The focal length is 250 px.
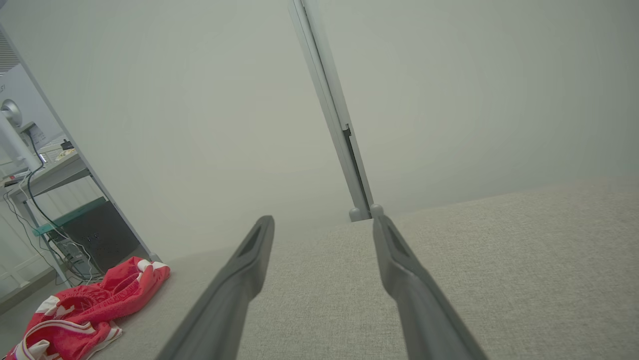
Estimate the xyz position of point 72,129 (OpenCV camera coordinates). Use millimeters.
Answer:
(-945, -268, 906)

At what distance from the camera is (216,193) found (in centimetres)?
90.8

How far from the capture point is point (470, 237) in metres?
0.315

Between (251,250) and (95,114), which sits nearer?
(251,250)

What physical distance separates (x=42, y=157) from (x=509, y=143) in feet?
7.256

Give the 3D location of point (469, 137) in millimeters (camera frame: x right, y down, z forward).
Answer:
(396, -165, 647)

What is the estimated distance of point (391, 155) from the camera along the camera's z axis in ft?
2.355

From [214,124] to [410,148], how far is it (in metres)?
0.608

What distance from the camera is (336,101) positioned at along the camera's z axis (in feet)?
2.255

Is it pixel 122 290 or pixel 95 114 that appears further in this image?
pixel 95 114

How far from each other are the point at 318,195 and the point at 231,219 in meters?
0.366

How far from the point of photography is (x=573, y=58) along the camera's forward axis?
0.520 meters

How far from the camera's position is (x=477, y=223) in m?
0.341

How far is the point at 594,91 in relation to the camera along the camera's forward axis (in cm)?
53.6

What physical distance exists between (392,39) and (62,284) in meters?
2.978

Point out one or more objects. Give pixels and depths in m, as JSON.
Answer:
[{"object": "jersey", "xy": [90, 295], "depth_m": 0.424}]

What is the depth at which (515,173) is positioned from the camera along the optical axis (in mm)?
661

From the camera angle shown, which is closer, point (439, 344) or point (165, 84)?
point (439, 344)
